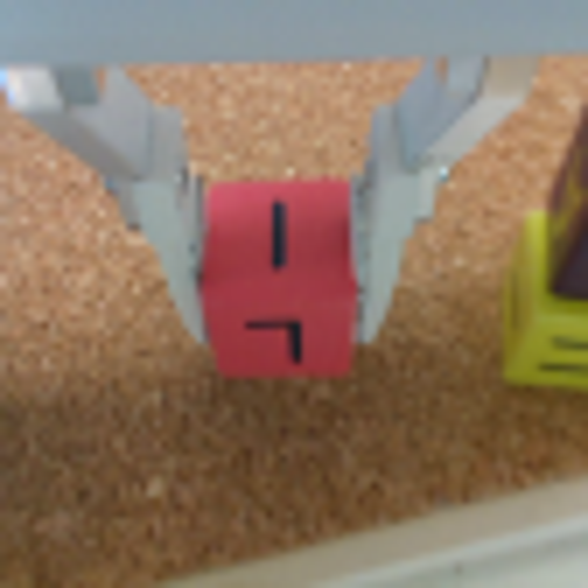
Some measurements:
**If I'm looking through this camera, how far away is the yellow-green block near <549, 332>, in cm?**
About 17.9 cm.

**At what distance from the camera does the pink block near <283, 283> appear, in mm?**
Somewhere near 167 mm.

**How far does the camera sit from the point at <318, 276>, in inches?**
The depth is 6.6 in.

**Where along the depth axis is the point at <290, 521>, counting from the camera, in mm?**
Looks like 187 mm.

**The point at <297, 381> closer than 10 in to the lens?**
yes

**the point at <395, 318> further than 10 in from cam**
no

